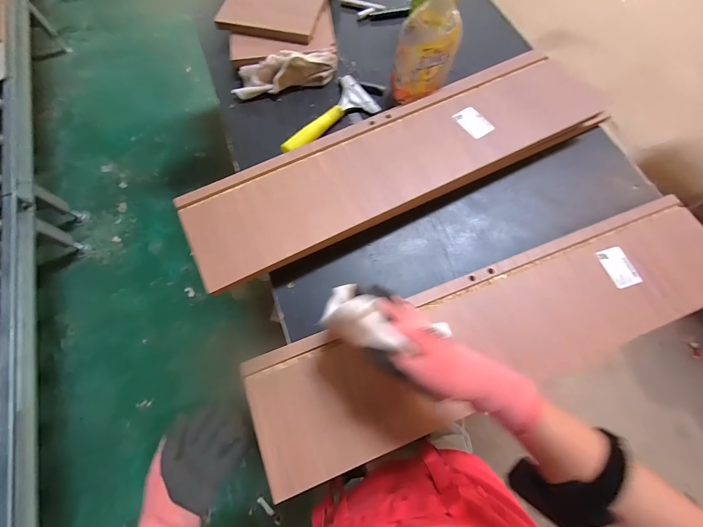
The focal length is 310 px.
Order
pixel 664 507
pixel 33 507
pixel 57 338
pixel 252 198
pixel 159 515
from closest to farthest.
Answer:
1. pixel 664 507
2. pixel 159 515
3. pixel 252 198
4. pixel 33 507
5. pixel 57 338

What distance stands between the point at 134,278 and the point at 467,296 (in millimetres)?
1400

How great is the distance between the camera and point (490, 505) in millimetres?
427

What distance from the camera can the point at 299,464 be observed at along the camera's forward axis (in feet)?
1.249

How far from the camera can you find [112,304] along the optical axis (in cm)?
123.8

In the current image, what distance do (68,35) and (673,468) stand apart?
362.1 cm

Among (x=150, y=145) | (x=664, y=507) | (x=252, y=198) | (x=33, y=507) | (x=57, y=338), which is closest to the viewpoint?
(x=664, y=507)

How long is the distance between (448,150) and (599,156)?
0.300 meters

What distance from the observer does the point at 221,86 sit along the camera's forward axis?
62.2 centimetres

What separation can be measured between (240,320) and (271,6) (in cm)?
105.5

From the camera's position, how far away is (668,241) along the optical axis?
49.0 centimetres

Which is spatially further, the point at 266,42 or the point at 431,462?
the point at 266,42

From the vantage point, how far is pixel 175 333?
124.4cm

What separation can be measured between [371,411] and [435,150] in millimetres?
404

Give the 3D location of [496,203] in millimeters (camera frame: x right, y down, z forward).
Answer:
(250, -103, 535)

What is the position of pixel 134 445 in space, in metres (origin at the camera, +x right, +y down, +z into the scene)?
(-0.772, 0.650, 1.106)

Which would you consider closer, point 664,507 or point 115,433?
point 664,507

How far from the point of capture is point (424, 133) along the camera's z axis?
519 millimetres

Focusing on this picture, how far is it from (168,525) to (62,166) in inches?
73.19

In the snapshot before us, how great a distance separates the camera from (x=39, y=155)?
4.945 ft

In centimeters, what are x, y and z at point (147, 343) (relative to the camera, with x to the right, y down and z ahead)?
(-79.1, 31.0, 120.3)

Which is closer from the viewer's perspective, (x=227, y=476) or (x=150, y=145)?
(x=227, y=476)

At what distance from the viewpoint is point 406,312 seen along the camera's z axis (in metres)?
0.355
